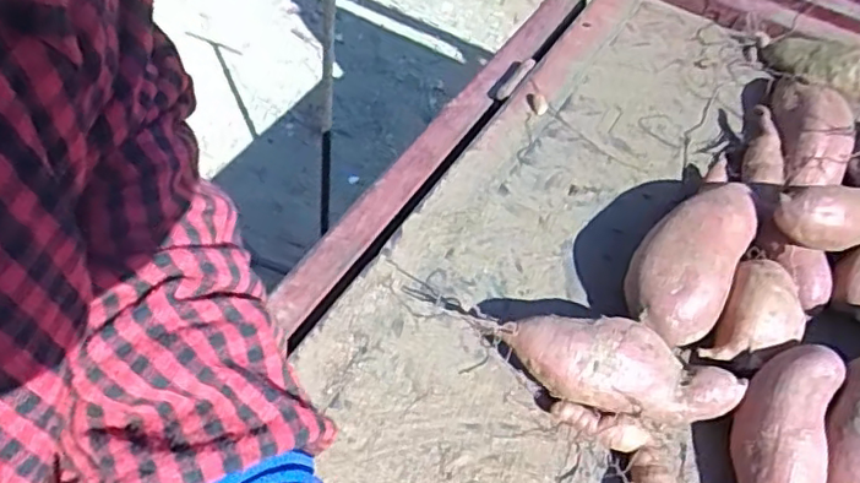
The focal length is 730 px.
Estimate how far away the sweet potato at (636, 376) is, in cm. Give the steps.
Edges: (509, 346), (748, 381)
Actual size ≈ 16.0 cm
Size in the image = √((748 - 509)² + (381 - 346)²) = 242 px
Distance from the camera = focal length × actual size / size in the image = 730 × 16.0 / 242 = 48.3 cm
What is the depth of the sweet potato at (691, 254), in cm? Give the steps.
Edges: (740, 183), (670, 345)
Actual size ≈ 12.9 cm
Size in the image = √((740 - 670)² + (345 - 183)²) = 176 px
Distance from the camera = focal length × actual size / size in the image = 730 × 12.9 / 176 = 53.5 cm
